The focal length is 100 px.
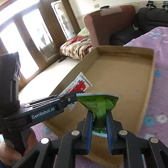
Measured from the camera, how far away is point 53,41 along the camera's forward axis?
272.9 cm

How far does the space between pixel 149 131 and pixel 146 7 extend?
1.89 m

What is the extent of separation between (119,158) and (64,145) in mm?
115

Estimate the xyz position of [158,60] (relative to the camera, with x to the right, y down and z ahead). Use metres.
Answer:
(0.224, -0.074, 0.240)

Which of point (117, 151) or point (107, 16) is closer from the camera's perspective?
point (117, 151)

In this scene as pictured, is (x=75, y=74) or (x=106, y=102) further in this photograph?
(x=75, y=74)

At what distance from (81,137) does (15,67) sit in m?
0.11

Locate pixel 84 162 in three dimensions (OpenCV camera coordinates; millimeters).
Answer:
(-5, 133, 134)

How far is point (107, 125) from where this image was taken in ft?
0.28

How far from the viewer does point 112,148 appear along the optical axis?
0.198 feet

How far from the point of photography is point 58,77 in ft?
6.81

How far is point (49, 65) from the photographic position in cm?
287.7

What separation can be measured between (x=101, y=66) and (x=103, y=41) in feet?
3.68

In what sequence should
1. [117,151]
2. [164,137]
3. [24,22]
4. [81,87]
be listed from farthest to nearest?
[24,22]
[81,87]
[164,137]
[117,151]

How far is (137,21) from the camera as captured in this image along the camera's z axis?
119.1 centimetres

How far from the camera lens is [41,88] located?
2055 millimetres

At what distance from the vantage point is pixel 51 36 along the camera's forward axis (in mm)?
2649

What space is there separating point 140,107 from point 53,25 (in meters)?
3.12

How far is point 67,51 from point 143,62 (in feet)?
7.17

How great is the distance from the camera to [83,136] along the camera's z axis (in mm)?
74

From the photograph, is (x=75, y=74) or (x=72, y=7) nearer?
(x=75, y=74)

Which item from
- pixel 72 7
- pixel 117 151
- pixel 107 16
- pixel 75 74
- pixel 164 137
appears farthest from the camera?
pixel 72 7

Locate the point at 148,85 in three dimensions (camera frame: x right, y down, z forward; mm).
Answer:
(145, 2, 193)
